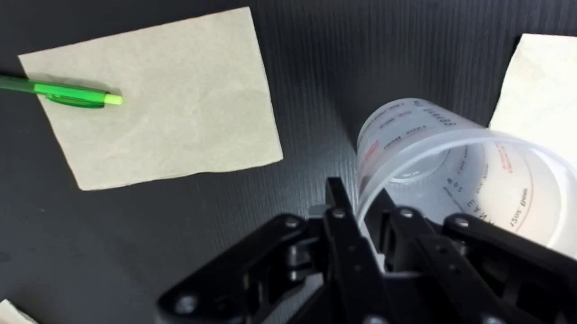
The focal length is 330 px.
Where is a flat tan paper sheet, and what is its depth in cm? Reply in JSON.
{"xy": [180, 111], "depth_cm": 23.3}
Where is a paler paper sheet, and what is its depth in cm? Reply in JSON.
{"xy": [537, 86], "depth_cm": 21.1}
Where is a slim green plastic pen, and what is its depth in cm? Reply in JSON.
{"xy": [74, 93], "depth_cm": 22.6}
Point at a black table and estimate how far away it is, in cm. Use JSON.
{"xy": [311, 67], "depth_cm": 21.5}
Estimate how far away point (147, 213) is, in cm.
27.3
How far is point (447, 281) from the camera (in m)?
0.084
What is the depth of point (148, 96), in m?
0.230
